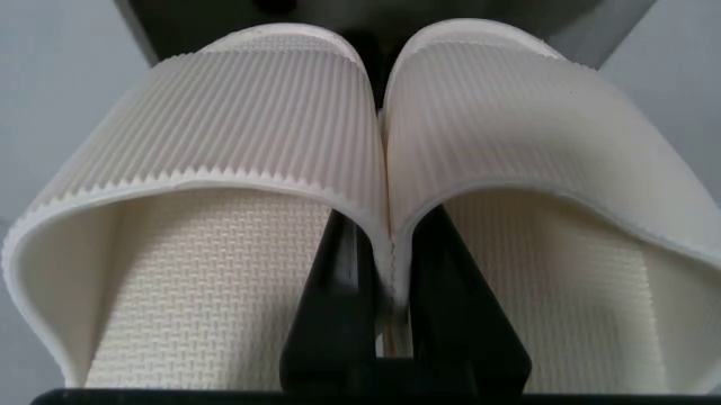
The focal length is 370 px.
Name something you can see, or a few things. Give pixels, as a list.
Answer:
- cream slippers (225, 169)

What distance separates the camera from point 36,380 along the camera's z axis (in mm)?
552
